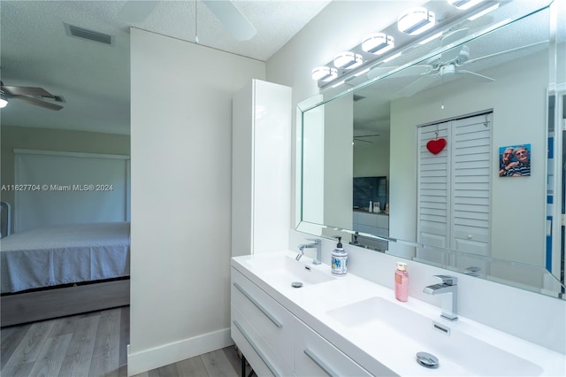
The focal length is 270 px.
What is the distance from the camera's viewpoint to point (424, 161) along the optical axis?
1191mm

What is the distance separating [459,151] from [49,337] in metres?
3.45

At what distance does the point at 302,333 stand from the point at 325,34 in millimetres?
1710

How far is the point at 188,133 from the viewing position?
2109mm

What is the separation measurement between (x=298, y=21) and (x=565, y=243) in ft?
6.03

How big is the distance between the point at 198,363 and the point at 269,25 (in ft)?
8.36

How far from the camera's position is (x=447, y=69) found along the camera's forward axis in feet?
3.57

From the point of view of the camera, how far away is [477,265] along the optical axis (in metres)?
0.97

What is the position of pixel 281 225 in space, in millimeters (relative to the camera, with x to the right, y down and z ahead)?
(-10, 279, 2031)

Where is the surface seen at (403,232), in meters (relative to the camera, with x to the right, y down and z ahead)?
(0.57, 0.21, 1.26)

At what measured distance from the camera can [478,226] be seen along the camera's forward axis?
1.00m

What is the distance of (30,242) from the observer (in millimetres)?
2852

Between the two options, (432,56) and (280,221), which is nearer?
(432,56)

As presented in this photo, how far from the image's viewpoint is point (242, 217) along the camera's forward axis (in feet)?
6.70

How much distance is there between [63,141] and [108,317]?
3875 mm

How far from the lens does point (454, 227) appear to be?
1071 millimetres

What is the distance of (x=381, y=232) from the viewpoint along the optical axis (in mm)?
1368

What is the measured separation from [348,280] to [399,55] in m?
1.14

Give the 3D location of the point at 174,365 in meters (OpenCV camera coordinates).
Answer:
(-0.82, 1.34, 2.01)

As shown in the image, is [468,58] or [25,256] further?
[25,256]

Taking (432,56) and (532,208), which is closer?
(532,208)

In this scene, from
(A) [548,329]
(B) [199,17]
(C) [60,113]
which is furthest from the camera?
(C) [60,113]

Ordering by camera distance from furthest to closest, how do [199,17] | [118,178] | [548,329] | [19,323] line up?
[118,178] > [19,323] > [199,17] > [548,329]
